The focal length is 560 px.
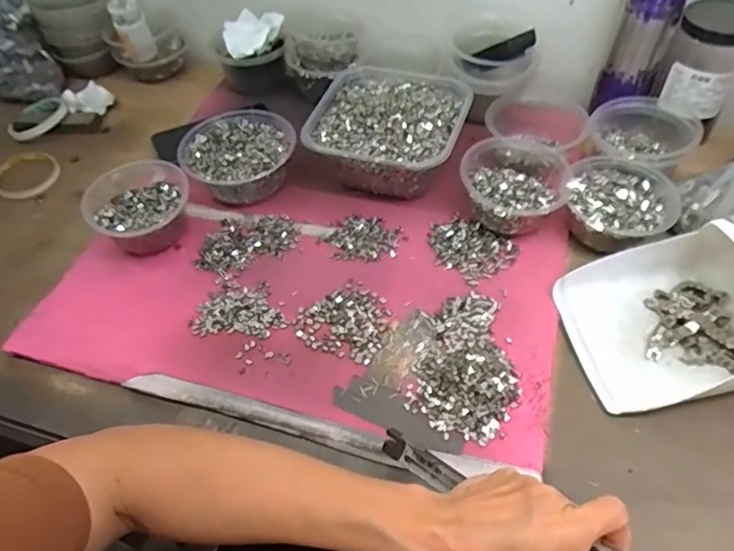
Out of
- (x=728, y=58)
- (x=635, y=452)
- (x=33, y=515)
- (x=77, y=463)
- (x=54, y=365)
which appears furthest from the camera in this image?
(x=728, y=58)

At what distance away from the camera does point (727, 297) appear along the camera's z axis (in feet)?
1.767

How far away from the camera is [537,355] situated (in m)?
0.521

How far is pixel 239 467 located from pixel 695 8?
67.2 centimetres

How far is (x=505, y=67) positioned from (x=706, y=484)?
489 millimetres

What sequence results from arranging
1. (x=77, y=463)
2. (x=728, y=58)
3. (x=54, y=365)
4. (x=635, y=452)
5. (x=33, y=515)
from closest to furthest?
(x=33, y=515), (x=77, y=463), (x=635, y=452), (x=54, y=365), (x=728, y=58)

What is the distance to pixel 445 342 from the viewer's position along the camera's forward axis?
529 millimetres

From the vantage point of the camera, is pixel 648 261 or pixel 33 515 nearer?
pixel 33 515

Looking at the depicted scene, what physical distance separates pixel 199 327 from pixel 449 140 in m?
0.327

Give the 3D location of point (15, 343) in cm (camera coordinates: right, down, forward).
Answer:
(-34.7, 6.7, 54.8)

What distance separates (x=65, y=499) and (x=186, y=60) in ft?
2.349

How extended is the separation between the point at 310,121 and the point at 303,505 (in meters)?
0.433

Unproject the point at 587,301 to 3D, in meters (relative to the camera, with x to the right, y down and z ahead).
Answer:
(0.217, 0.025, 0.547)

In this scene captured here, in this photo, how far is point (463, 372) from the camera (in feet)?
1.616

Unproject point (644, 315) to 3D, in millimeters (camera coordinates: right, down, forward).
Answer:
(271, 39, 543)

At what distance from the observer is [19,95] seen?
2.754ft

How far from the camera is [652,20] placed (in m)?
0.624

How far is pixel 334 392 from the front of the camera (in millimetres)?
504

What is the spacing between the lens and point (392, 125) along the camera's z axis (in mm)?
611

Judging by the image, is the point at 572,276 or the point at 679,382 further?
the point at 572,276

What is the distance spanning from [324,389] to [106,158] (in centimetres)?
50.0

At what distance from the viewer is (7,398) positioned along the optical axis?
0.534m

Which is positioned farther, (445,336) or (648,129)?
(648,129)
